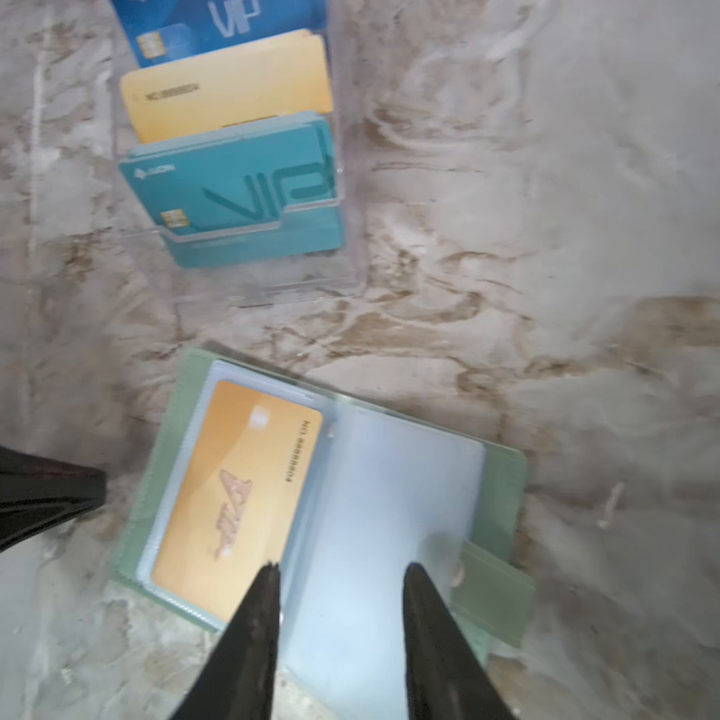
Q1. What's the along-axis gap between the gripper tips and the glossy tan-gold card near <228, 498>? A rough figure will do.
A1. Roughly 7 centimetres.

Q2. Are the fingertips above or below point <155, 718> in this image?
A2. The fingertips appear above point <155, 718> in the image.

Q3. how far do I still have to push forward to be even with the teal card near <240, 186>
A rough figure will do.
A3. That'd be 12 centimetres.

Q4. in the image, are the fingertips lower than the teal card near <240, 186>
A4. Yes.

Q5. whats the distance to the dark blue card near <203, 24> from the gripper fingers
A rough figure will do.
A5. The dark blue card near <203, 24> is 21 centimetres away.

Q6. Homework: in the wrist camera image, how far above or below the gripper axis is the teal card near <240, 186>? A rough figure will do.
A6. Move 7 centimetres up.

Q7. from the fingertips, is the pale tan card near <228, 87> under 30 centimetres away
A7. Yes

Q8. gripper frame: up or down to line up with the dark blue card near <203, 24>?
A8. To aim directly at the dark blue card near <203, 24>, the end effector must shift, in its own frame, up.

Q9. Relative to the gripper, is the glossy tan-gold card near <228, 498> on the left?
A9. Yes

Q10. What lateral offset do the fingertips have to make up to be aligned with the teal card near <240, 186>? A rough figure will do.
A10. 4 centimetres to the left, roughly.

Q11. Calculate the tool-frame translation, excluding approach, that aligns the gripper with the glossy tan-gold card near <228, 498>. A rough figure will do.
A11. The in-plane displacement from the gripper axis to the glossy tan-gold card near <228, 498> amounts to 5 centimetres to the left and 4 centimetres down.

